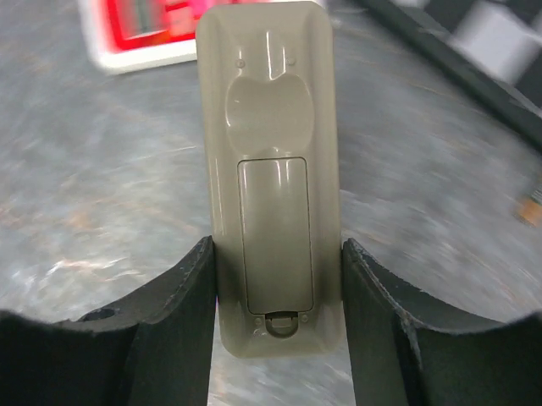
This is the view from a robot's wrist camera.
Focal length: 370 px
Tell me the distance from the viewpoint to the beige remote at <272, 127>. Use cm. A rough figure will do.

13

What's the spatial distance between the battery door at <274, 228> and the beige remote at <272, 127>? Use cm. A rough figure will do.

4

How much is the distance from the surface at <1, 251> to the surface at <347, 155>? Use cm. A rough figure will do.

22

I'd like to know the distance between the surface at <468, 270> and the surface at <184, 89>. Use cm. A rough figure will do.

21

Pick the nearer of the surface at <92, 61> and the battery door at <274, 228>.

battery door at <274, 228>

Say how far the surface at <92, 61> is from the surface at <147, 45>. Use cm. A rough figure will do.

4

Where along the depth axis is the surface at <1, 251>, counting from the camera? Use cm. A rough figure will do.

22

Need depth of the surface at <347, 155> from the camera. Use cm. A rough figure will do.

23

